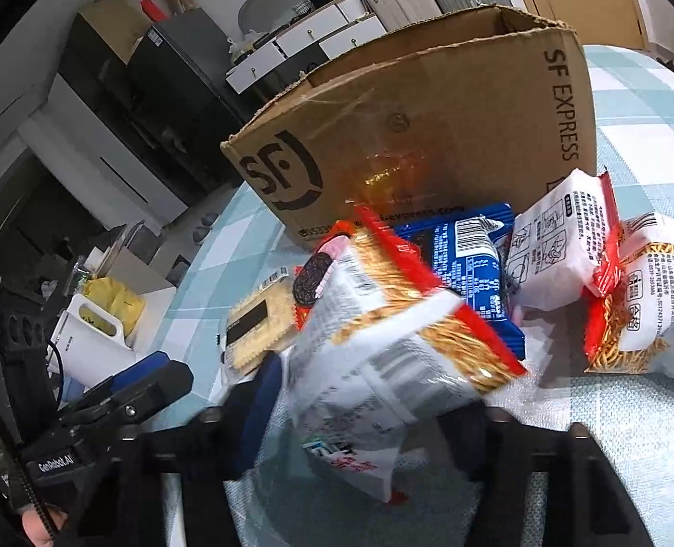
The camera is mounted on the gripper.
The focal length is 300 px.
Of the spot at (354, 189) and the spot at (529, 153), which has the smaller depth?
The spot at (529, 153).
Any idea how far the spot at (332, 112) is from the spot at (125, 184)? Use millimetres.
3347 millimetres.
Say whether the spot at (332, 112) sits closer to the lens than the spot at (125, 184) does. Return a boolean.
True
